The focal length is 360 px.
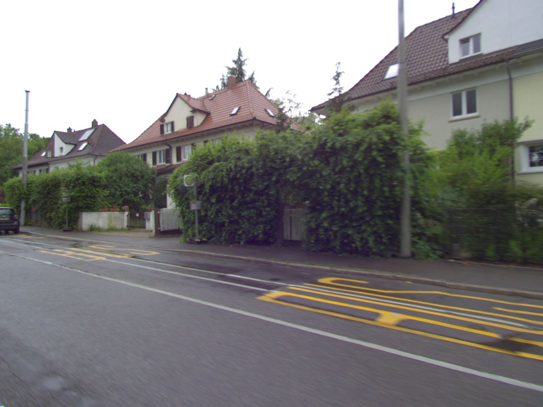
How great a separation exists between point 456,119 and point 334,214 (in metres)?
10.5

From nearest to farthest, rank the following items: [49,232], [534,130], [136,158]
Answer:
[534,130] < [49,232] < [136,158]

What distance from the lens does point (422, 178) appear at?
9396mm

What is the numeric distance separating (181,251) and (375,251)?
614cm

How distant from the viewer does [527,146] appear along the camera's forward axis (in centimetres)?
1539

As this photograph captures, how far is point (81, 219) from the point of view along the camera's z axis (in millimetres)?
20936

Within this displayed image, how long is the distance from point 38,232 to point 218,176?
1486 centimetres

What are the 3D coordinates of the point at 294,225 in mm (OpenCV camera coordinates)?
(711, 695, 11702)

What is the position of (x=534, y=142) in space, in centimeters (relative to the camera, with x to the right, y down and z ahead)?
(1070, -244, 1525)

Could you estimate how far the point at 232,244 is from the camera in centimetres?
1279

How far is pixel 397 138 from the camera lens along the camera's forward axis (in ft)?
28.7

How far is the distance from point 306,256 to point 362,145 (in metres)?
3.61

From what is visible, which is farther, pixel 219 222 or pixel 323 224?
pixel 219 222

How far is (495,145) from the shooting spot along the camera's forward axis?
1339cm

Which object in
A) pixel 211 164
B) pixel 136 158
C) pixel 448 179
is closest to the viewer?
pixel 448 179

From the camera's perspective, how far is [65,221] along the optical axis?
69.3ft

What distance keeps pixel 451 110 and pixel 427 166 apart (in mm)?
9403

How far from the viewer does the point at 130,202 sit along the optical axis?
27.3m

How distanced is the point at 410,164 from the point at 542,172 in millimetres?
9582

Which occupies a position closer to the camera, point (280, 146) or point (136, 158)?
point (280, 146)

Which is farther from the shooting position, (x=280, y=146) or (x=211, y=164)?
(x=211, y=164)

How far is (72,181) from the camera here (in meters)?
20.4

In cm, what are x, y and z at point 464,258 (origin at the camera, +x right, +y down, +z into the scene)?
(456, 127, 881)
